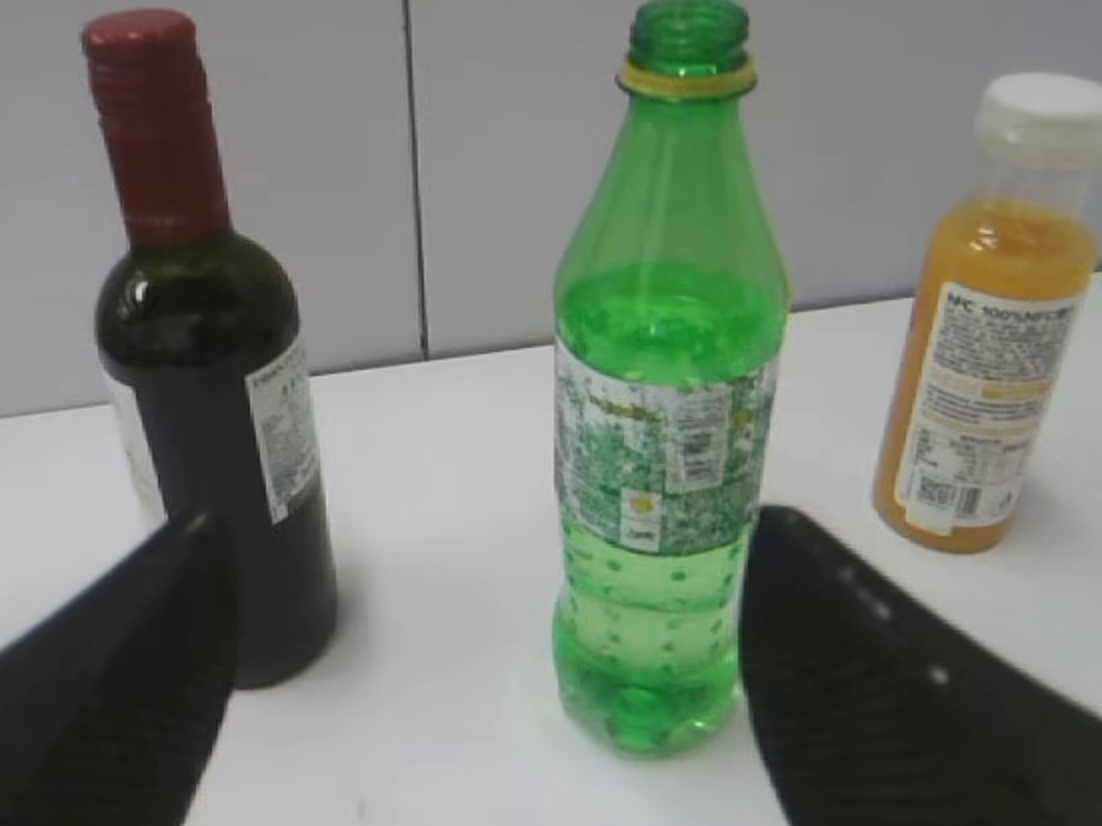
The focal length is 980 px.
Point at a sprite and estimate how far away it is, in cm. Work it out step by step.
Position in the image: (669, 405)
Endpoints: (554, 376), (774, 377)
Size in pixels = sqrt((774 - 554)^2 + (377 - 376)^2) = 220 px
Real size ≈ 5.4 cm
Distance = focal length * real size / size in pixels = 980 * 5.4 / 220 = 24.1 cm
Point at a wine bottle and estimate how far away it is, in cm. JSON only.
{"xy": [201, 369], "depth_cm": 27.0}
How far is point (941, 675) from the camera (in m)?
0.081
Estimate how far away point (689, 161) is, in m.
0.217
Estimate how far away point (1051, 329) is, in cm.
32.4
